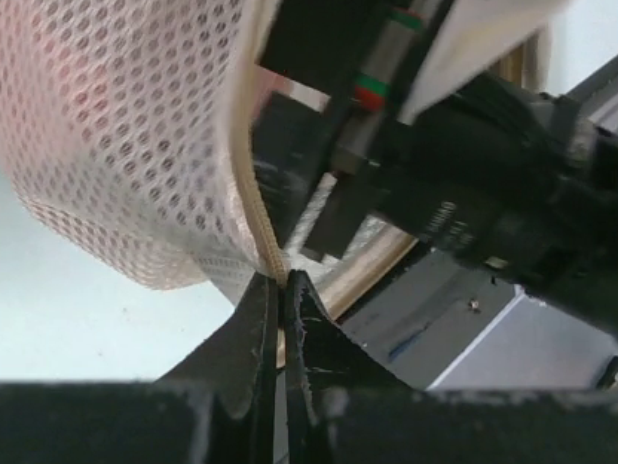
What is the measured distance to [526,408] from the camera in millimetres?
35

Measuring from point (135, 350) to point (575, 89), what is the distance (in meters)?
0.472

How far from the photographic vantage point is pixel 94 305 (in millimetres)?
266

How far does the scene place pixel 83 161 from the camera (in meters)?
0.142

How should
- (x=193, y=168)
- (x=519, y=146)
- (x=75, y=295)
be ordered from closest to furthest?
(x=193, y=168) → (x=519, y=146) → (x=75, y=295)

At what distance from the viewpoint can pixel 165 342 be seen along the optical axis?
299 mm

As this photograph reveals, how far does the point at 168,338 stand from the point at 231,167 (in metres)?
0.198

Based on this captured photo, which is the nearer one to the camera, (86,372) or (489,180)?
(489,180)

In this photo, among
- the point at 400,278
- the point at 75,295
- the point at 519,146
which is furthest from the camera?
the point at 400,278

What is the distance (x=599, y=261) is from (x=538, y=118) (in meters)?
0.044

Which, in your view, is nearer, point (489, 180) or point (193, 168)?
point (193, 168)

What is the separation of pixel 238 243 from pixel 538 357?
1.917 feet

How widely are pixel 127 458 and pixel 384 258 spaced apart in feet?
1.235

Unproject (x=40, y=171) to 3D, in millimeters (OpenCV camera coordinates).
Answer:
(-74, -17, 156)

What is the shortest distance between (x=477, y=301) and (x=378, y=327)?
0.432ft

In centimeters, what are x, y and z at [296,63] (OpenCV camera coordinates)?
(-0.4, -4.6, 15.7)

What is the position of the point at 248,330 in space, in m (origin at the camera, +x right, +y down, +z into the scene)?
(-0.011, 0.017, 0.101)

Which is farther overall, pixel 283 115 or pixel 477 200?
pixel 477 200

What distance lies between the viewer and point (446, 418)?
0.112ft

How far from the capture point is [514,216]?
16.6cm

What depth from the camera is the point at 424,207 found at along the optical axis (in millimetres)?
172

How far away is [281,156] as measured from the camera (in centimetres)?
13.2

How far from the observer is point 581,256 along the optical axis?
168 mm
